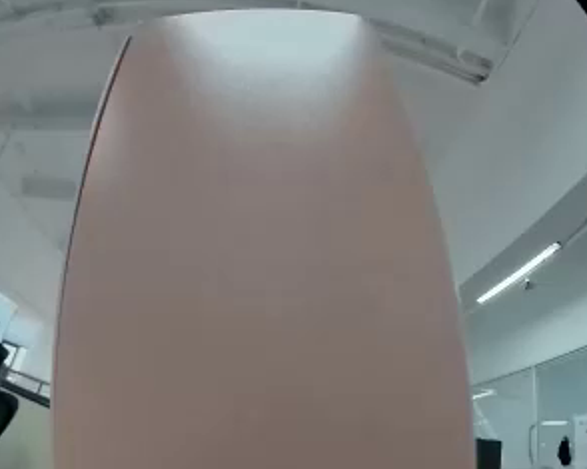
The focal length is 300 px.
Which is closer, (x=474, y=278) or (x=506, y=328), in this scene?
(x=474, y=278)

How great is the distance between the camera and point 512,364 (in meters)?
2.969

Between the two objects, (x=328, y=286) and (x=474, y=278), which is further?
(x=474, y=278)

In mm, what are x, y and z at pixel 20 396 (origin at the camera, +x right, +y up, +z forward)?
(-1121, -595, 823)

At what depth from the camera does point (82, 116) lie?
2825mm

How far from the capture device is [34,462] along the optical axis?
0.678m

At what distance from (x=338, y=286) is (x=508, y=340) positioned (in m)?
4.204

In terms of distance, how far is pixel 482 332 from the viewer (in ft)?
11.799

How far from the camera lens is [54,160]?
324.8 centimetres

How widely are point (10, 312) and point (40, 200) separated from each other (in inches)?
88.35

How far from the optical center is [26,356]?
4.160 m

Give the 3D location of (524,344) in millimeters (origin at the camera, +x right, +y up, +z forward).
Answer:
(2700, -1107, 2893)

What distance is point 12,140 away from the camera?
288.7cm

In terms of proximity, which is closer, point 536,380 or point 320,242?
point 320,242

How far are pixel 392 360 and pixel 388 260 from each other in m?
0.029

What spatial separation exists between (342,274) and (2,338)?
6.570 m

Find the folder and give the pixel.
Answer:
[260,402]

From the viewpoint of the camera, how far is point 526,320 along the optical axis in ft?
9.706
